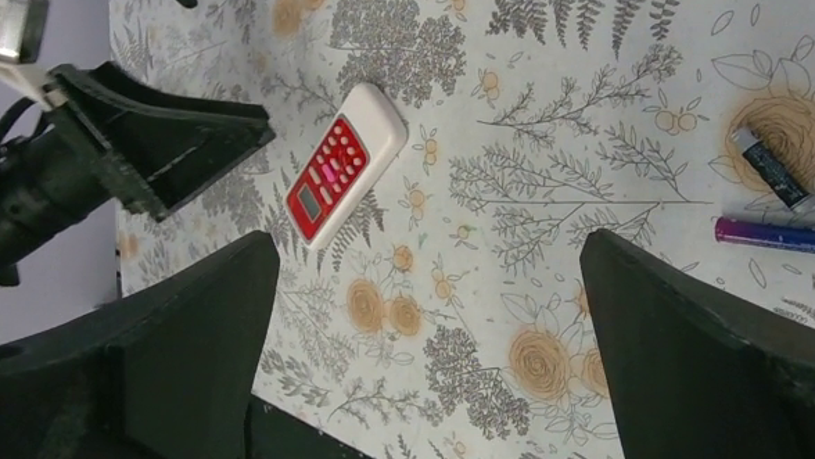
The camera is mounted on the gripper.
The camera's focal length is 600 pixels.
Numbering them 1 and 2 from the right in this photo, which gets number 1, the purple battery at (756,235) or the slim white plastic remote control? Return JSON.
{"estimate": "the purple battery"}

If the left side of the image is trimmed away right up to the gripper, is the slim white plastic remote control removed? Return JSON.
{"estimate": "yes"}

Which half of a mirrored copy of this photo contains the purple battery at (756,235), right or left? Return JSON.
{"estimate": "left"}

